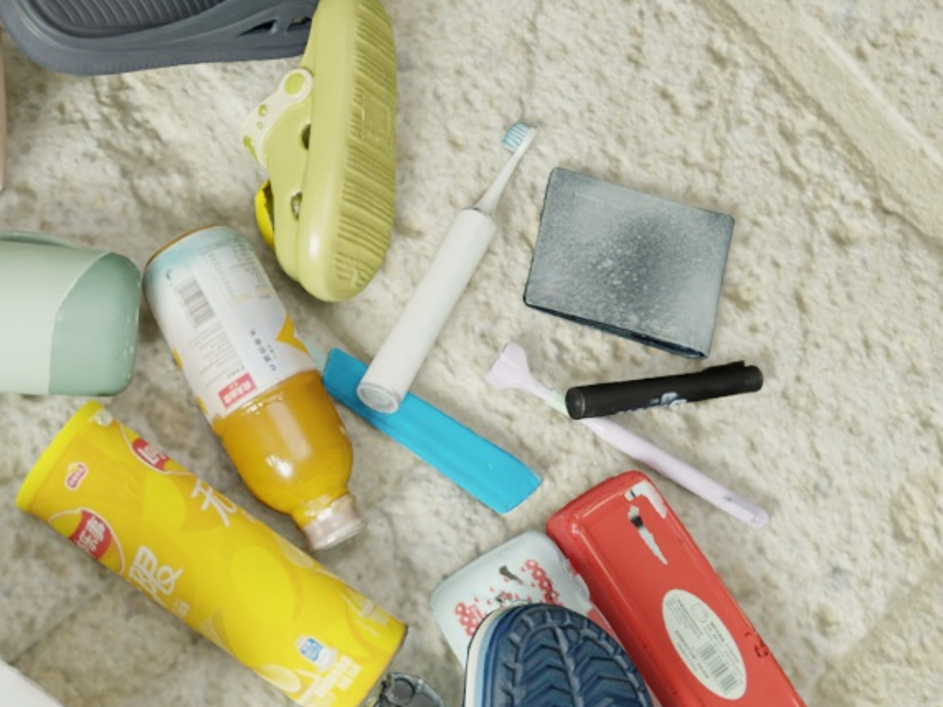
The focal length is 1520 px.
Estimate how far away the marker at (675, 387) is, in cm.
89.5
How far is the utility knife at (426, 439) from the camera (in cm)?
88.1
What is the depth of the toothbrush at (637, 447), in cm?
89.7
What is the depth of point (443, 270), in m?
0.89
